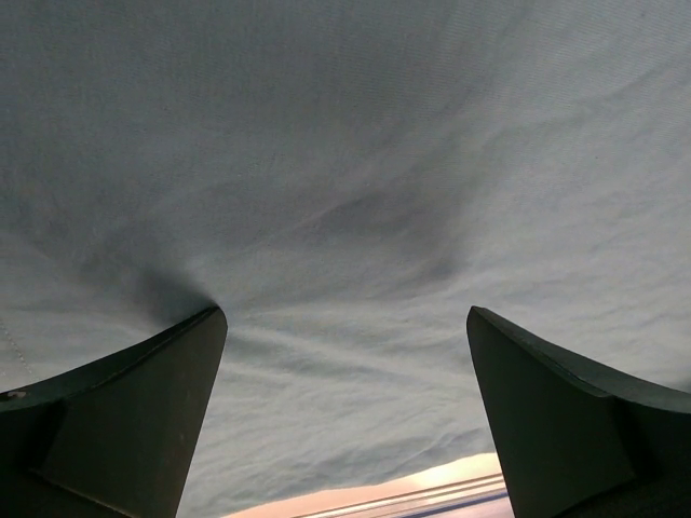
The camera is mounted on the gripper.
**Question:** Distance between the surface at (481, 378) and the surface at (496, 291) please
(Unit: m) Number only.
**Answer:** 0.046

**Question:** The surface at (496, 291) closer than 0.11 meters to the lens? Answer yes or no.
**Answer:** no

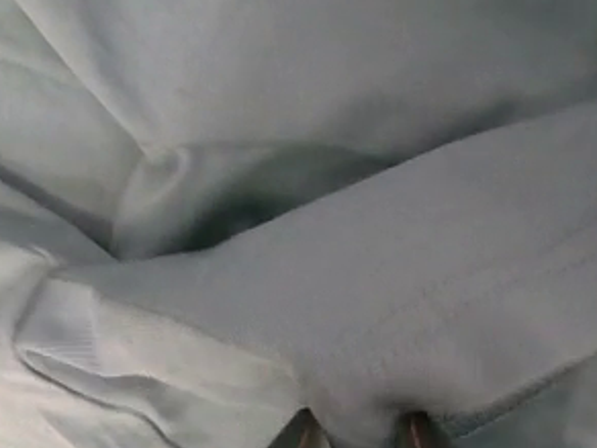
**Question:** Distance between the surface at (559, 293) and the surface at (311, 303) please
(Unit: m) Number only.
**Answer:** 0.048

**Question:** The surface at (97, 446) closer than 0.3 meters to the lens? Answer yes or no.
**Answer:** yes

